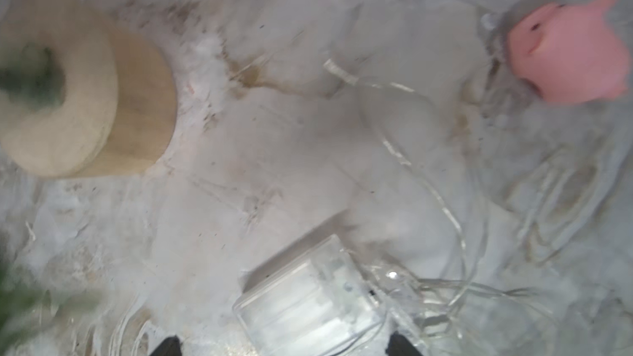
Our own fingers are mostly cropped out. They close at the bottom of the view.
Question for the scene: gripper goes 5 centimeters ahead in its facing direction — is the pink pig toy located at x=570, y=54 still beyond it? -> Yes.
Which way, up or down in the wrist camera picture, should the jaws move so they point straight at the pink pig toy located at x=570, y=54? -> up
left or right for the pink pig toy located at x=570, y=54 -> right
